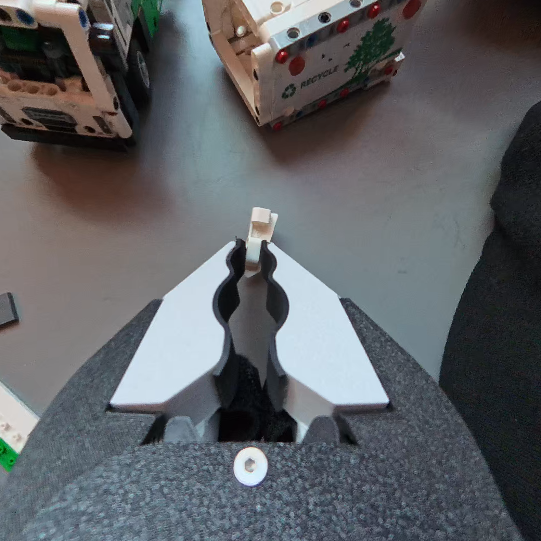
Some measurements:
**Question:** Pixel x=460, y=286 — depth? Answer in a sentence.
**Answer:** Pixel x=460, y=286 lies at roughly 6.8 inches from the camera.

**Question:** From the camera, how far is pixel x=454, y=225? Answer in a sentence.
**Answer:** Pixel x=454, y=225 has a depth from the camera of 7.1 inches.

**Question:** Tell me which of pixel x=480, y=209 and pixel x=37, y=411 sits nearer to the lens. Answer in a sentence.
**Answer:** Of pixel x=37, y=411 and pixel x=480, y=209, the one nearer the lens is pixel x=37, y=411.

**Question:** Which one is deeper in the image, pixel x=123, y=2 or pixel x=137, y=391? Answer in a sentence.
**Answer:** As for pixel x=137, y=391 and pixel x=123, y=2, the farther away is pixel x=123, y=2.

